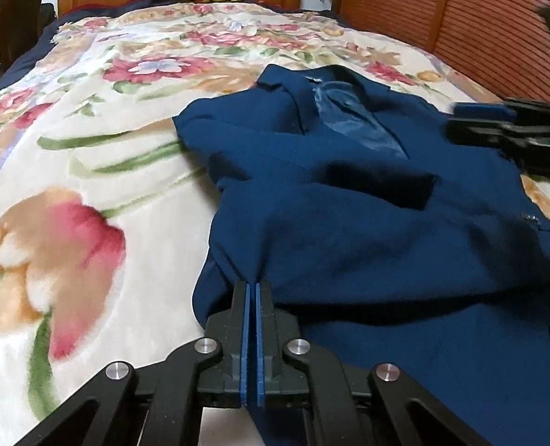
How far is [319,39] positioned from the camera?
30.96 inches

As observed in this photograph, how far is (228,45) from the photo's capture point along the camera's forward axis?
1.950ft

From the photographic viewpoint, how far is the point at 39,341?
0.112 meters

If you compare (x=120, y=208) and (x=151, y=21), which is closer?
(x=120, y=208)

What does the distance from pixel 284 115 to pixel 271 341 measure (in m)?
0.251

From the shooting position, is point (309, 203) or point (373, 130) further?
point (373, 130)

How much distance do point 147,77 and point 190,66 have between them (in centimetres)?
8.9

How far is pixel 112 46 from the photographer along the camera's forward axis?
1.658ft

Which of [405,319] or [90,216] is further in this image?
[90,216]

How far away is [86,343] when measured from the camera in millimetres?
121

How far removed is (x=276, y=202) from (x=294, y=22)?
1.249 meters

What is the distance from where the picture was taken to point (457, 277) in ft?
0.474

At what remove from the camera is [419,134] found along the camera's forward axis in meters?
0.343

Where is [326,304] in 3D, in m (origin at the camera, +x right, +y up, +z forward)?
(0.024, -0.038, 0.130)

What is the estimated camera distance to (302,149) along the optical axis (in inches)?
8.01

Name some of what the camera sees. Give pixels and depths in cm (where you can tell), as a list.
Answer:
- floral blanket (53, 188): 19.2 cm
- slatted wooden wardrobe (469, 3)
- dark blue jacket (353, 211): 15.5 cm

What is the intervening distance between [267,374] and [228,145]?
17.7 centimetres

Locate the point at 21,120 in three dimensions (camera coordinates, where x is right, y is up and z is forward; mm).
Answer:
(-361, 149, 268)
